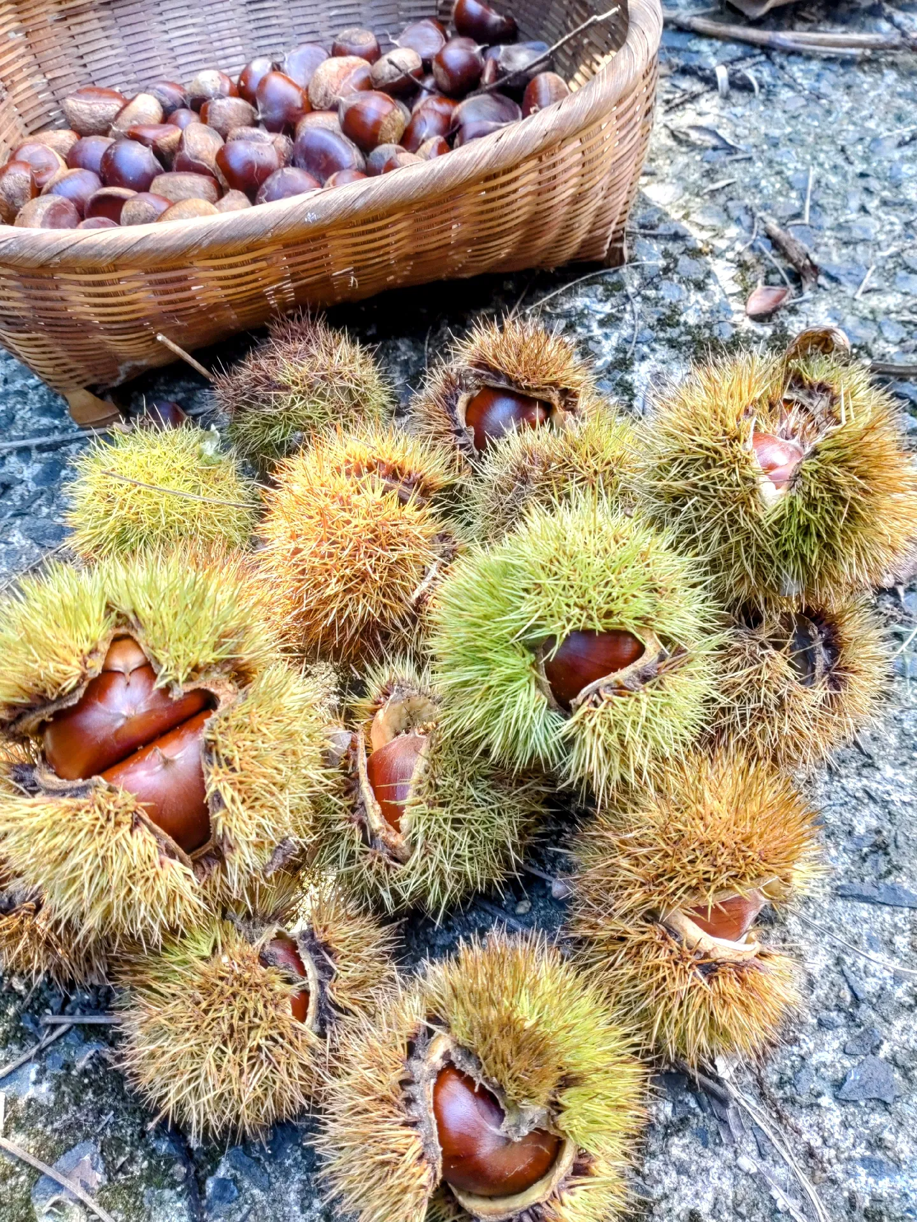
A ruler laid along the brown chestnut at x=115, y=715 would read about three centimetres.
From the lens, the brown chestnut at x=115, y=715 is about twenty centimetres away.
